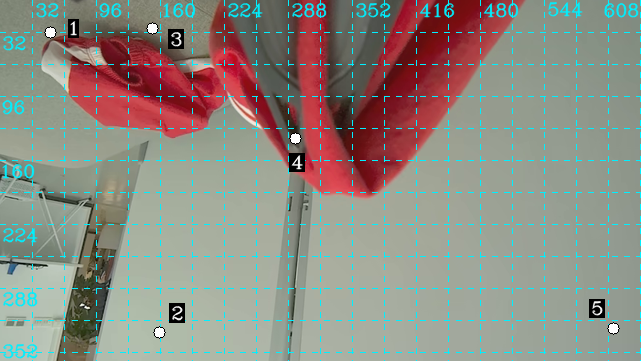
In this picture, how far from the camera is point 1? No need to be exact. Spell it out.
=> forty-four centimetres
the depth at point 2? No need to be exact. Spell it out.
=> one hundred five centimetres
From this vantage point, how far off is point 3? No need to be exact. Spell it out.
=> forty-four centimetres
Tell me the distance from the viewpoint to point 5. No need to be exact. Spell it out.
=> thirty-eight centimetres
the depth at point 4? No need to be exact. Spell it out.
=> nine centimetres
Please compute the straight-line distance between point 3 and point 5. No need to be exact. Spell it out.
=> sixty-six centimetres
